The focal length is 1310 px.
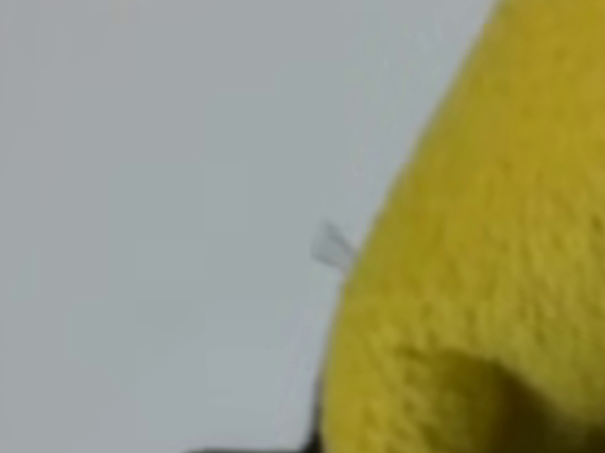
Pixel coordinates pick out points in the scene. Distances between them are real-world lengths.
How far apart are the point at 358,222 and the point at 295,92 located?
2.8 centimetres

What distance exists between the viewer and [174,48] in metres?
0.25

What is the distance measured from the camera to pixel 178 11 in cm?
25.3

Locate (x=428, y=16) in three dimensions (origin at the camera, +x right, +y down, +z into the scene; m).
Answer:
(0.020, -0.034, 0.215)

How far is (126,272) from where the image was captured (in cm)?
25.6

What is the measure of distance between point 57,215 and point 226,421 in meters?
0.06

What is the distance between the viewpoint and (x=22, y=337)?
27.4 cm

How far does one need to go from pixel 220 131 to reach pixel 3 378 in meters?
0.08

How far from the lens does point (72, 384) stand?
26.3 centimetres

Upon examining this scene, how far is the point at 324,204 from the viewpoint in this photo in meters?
0.23

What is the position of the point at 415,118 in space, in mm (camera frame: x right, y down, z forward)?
(18, -18, 215)

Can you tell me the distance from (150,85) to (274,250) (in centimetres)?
4.7

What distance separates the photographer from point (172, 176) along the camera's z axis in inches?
9.85

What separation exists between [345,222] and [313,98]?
0.02 m

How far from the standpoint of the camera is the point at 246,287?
0.23 meters

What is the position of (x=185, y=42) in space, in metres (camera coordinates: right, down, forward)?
(-0.022, -0.035, 0.251)

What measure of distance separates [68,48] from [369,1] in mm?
78

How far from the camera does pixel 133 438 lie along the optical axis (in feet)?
0.82
